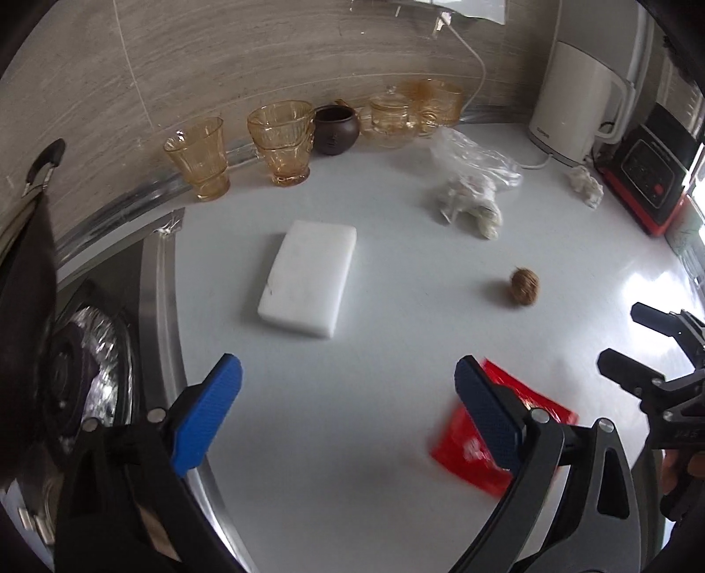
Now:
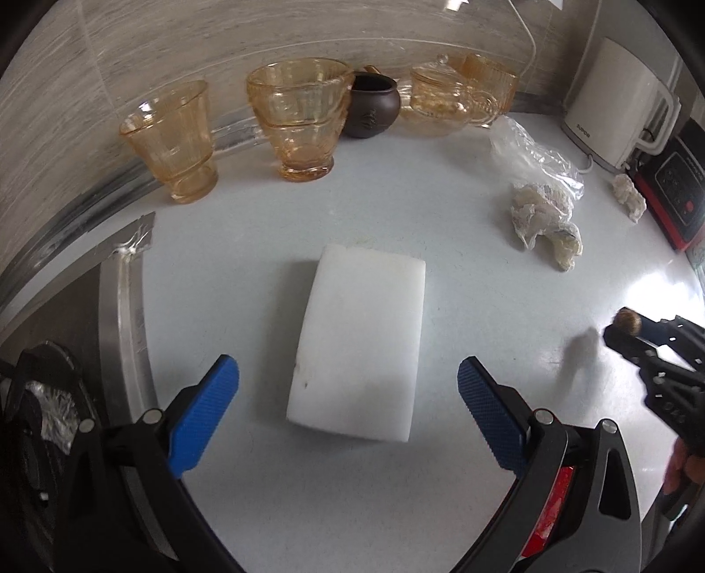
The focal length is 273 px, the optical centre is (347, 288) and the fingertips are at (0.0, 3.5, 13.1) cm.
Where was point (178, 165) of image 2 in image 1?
[203, 174]
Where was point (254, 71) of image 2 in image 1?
[253, 112]
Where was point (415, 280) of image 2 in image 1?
[347, 239]
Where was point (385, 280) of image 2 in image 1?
[326, 239]
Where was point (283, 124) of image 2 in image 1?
[273, 147]
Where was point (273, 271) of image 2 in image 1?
[260, 241]
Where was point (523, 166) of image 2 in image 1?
[454, 164]
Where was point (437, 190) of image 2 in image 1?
[381, 187]
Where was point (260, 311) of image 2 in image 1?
[250, 263]
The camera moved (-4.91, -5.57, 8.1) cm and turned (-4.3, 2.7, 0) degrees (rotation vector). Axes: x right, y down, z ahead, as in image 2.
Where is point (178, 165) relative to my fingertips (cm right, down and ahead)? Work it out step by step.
Match in image 1: (203, 174)
Lens distortion: too large to triangulate
Depth ~ 16.7 cm
Right of the camera ~ -13.3 cm
Down from the camera ~ -9.6 cm
Offset = (right, down, depth) - fingertips = (-13.3, -9.6, 16.7) - (0.0, 3.5, 13.1) = (-13.3, -13.1, 3.6) cm
Is that point where the fingertips would close? no
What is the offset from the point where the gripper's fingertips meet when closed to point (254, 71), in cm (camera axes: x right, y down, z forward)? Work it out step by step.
Match in image 1: (253, 112)
Lens distortion: too large to triangulate
Depth ~ 13.8 cm
Right of the camera ~ -6.5 cm
Down from the camera ~ -15.2 cm
Offset = (right, down, depth) - fingertips = (-6.5, -15.2, 13.8) - (0.0, 3.5, 13.1) = (-6.5, -18.7, 0.7) cm
Is that point where the fingertips would close? no
